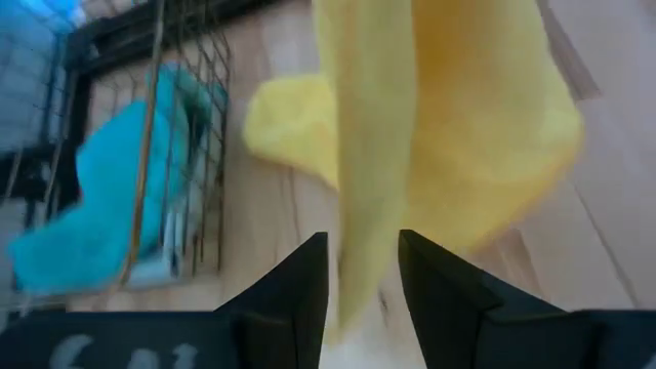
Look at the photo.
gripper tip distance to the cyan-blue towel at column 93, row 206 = 24 centimeters.
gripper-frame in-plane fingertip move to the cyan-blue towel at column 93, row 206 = Left: 19 centimeters and down: 4 centimeters.
